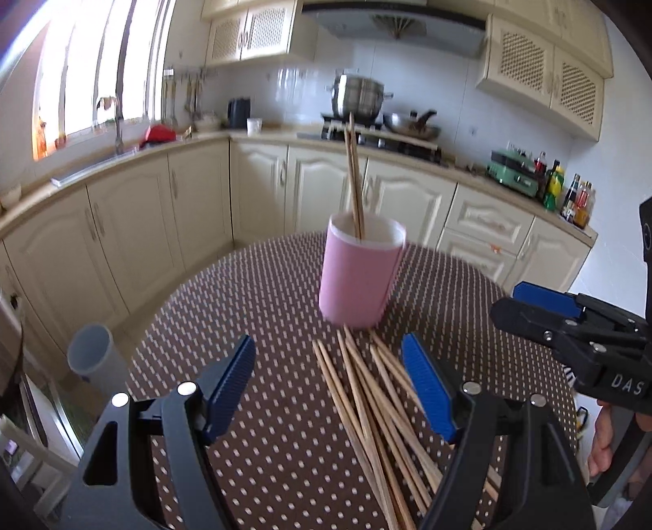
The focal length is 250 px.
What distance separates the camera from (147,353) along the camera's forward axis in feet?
0.705

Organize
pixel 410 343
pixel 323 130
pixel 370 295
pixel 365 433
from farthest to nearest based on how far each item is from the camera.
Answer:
pixel 323 130 → pixel 370 295 → pixel 365 433 → pixel 410 343

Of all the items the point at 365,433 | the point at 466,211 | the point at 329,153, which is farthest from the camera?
the point at 329,153

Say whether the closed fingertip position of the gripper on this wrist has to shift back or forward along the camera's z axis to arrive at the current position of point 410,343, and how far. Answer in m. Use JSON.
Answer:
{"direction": "back", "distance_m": 0.022}

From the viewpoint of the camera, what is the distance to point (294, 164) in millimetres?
1170

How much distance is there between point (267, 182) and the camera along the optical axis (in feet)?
4.202

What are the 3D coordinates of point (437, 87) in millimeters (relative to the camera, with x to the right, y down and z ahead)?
(659, -1124, 1101)

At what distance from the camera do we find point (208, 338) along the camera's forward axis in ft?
0.813

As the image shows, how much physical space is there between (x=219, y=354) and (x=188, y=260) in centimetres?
124.4

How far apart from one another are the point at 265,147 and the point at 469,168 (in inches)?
40.79

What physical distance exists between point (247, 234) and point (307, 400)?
1468 millimetres

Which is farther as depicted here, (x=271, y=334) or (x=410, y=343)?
(x=271, y=334)

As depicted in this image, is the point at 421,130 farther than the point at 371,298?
Yes

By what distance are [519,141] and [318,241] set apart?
5.095 ft

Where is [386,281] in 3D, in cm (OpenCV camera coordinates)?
(5.9, 0.8, 25.0)

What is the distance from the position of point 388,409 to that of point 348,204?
3.544ft

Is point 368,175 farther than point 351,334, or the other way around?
point 368,175

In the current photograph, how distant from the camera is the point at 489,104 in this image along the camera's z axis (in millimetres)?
1022

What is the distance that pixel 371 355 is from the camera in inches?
9.97

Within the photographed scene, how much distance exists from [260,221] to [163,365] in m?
1.323

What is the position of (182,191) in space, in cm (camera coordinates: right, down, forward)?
(-72.7, -41.3, 105.6)

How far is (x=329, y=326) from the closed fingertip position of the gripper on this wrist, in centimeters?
15.7

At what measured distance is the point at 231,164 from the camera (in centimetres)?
129.7

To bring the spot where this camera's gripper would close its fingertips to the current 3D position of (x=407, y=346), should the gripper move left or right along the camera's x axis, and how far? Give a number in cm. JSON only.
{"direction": "right", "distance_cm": 3.8}

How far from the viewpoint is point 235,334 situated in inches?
10.14

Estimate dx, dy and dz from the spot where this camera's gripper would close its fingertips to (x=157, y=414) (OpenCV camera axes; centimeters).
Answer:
(-5.7, 1.2, -7.0)

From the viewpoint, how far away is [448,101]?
3.680ft
